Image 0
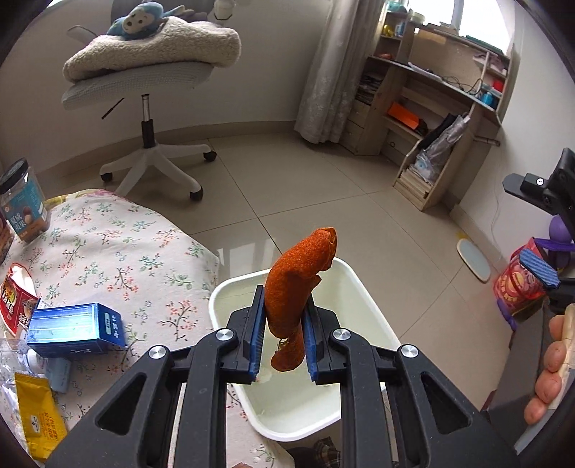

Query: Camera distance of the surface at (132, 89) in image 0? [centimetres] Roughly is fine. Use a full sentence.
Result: The distance from the camera to the surface at (132, 89) in image 0 comes out to 37 cm.
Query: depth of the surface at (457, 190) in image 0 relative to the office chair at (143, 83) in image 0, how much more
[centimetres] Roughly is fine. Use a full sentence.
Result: Taking the office chair at (143, 83) in image 0 as the reference, the surface at (457, 190) in image 0 is farther away by 69 cm.
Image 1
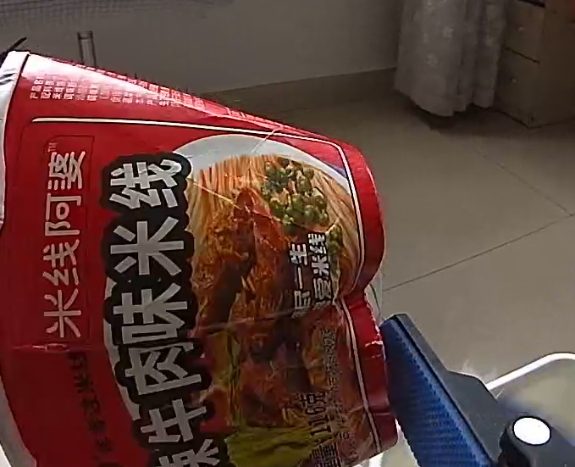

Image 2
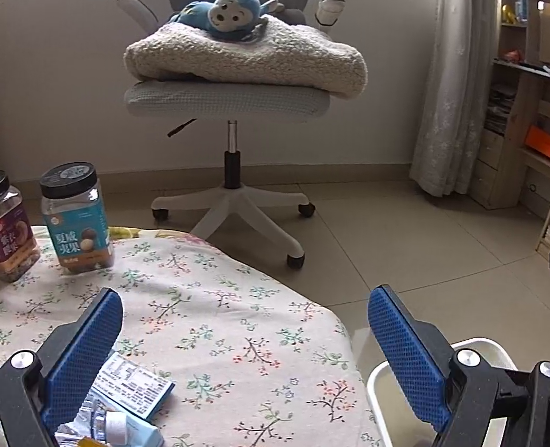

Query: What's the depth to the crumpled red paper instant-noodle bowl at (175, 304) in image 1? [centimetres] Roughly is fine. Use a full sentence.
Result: As far as I can tell, the crumpled red paper instant-noodle bowl at (175, 304) in image 1 is 9 cm from the camera.
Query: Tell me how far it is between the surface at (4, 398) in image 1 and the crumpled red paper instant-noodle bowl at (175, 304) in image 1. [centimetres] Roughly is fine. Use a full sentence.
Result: The distance of the surface at (4, 398) in image 1 from the crumpled red paper instant-noodle bowl at (175, 304) in image 1 is about 4 cm.
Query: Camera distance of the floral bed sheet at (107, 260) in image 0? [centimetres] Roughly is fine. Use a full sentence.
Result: The scene depth at the floral bed sheet at (107, 260) in image 0 is 27 cm.
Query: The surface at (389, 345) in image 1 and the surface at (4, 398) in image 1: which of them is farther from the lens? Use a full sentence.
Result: Between the surface at (389, 345) in image 1 and the surface at (4, 398) in image 1, the one lying at greater depth is the surface at (389, 345) in image 1.
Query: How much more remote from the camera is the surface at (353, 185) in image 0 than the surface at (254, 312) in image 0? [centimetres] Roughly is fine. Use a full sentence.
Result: The depth of the surface at (353, 185) in image 0 exceeds that of the surface at (254, 312) in image 0 by 98 cm.
